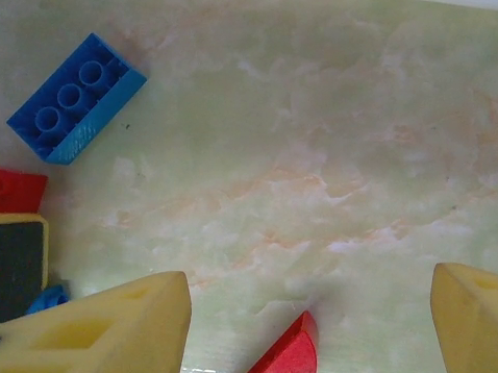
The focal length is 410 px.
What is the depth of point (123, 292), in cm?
8.0
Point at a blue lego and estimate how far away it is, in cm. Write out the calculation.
Position in the image: (94, 84)
Opposite edges: (32, 148), (120, 57)
Apparent size = √((120 − 32)² + (148 − 57)²) = 127 px
Actual size ≈ 6.5 cm
Depth = focal length × actual size / apparent size = 410 × 6.5 / 127 = 21.0 cm
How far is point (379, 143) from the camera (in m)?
0.215
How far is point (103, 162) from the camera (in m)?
0.224
